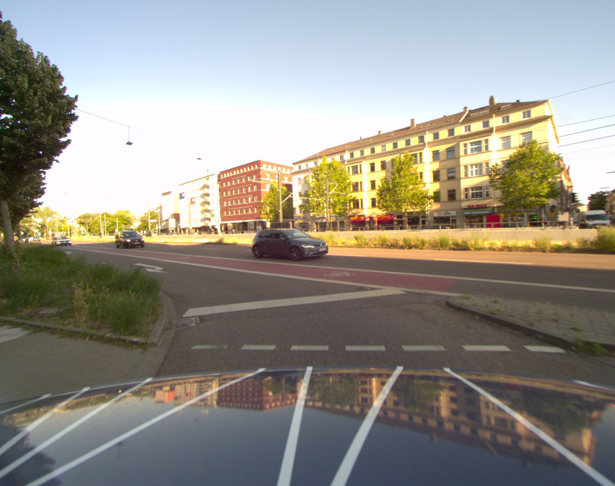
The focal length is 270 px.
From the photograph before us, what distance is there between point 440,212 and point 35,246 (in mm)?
52093

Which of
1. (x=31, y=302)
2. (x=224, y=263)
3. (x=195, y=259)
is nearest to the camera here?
(x=31, y=302)

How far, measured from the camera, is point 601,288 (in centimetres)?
587

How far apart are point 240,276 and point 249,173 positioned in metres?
71.9

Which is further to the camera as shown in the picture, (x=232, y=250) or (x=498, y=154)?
(x=498, y=154)

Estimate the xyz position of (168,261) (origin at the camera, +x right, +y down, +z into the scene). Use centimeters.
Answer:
(-763, 101, 1486)

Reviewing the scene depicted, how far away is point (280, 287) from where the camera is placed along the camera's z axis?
7.55 m

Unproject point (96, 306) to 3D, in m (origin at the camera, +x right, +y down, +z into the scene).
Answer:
(-4.46, 1.33, 5.76)

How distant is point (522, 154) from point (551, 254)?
27908 mm

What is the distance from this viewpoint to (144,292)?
6.07 metres

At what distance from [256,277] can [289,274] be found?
114 centimetres

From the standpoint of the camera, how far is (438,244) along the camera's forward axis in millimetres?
13153

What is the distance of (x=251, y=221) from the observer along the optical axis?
77.4 meters

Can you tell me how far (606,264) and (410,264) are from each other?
18.8ft

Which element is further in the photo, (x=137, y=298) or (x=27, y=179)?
(x=27, y=179)

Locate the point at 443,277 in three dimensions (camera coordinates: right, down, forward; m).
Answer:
(3.98, 0.99, 7.74)

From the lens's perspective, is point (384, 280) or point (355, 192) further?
point (355, 192)

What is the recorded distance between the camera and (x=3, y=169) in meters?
7.43

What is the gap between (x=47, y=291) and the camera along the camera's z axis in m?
5.87

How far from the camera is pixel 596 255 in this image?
937 cm

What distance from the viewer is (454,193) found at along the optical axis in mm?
47418

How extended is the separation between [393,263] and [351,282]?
363 cm

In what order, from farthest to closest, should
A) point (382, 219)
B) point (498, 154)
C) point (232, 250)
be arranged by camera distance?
point (382, 219), point (498, 154), point (232, 250)
